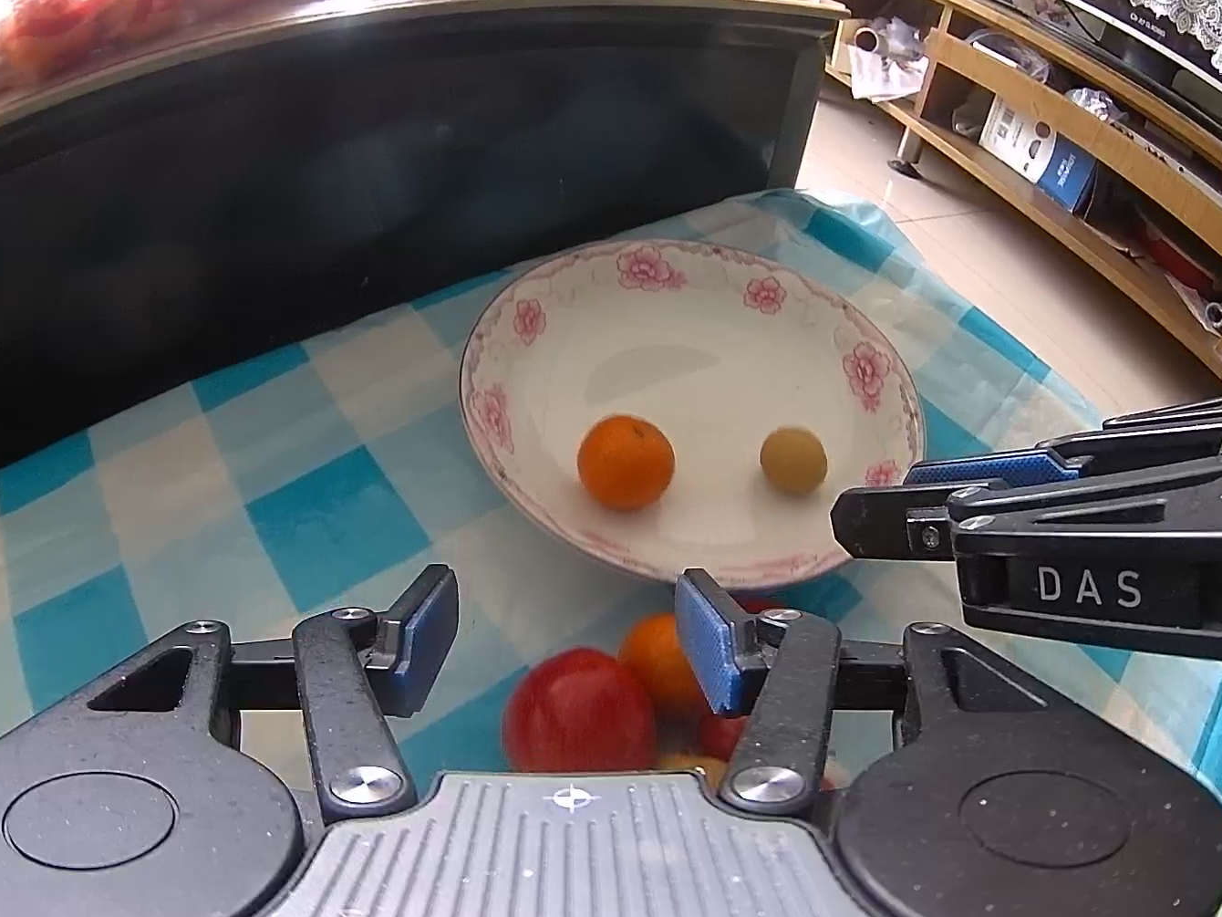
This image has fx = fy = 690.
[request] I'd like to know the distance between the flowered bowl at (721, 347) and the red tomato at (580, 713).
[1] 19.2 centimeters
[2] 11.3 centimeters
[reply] 1
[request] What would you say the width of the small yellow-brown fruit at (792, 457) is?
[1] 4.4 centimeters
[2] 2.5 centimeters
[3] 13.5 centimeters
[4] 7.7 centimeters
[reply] 2
